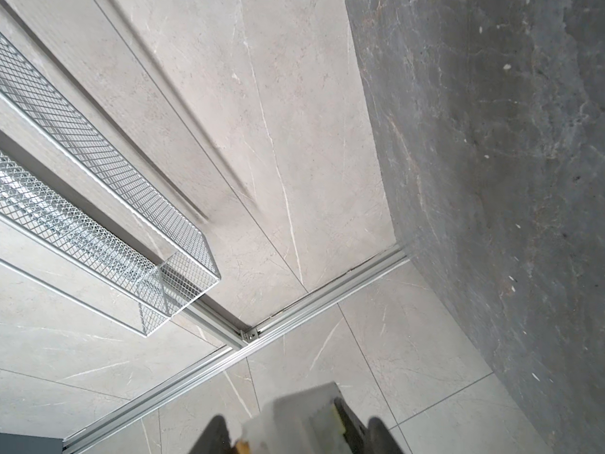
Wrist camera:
which of the point at [265, 252] and the point at [523, 239] does the camera see from farther away
It would be the point at [265, 252].
Need to know if the point at [146, 313] is further from the camera than the point at [133, 324]. Yes or no?
no
So how far away from us is the point at [598, 440] in this picture (meters)?
It's about 0.299m away.
From the camera's point of view, which is nearer: the point at [524, 338] or the point at [369, 322]?
The closer one is the point at [524, 338].
